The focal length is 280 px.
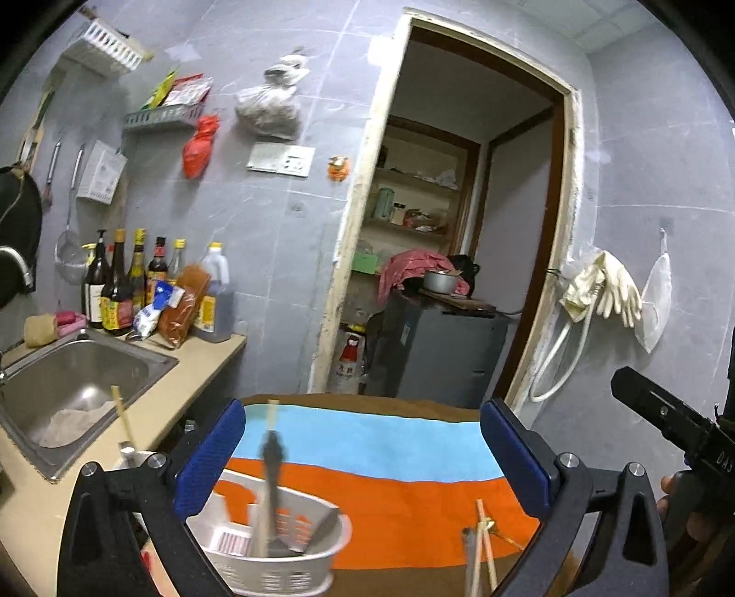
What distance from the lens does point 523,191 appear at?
1.258m

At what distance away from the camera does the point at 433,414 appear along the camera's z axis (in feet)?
1.770

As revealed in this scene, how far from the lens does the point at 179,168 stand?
618 millimetres

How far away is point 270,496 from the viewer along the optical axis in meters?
0.182

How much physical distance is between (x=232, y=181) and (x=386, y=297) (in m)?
1.358

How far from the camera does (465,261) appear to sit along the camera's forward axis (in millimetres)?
1796

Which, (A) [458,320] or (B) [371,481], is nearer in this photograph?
(B) [371,481]

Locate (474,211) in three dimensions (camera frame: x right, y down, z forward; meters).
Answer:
(0.810, -0.796, 1.838)

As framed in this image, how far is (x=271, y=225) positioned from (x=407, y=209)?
1534 mm

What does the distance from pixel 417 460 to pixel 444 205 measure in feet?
6.678

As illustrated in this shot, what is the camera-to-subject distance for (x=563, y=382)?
2.547 ft

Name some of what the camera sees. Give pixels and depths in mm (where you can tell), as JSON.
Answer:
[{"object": "grey cabinet", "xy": [436, 354], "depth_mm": 1222}, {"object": "white slotted utensil holder", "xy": [271, 542]}, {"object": "doorway", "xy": [459, 239], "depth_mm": 1931}, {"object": "steel sink", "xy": [69, 381]}, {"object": "metal utensil", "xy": [470, 559]}]

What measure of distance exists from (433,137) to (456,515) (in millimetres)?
2216

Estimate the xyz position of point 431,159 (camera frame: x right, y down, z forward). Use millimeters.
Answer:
(532, -1262, 1920)

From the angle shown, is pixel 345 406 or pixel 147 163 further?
pixel 147 163

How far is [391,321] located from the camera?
59.39 inches

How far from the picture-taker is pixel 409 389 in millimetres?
1257

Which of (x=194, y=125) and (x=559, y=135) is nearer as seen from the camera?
(x=194, y=125)
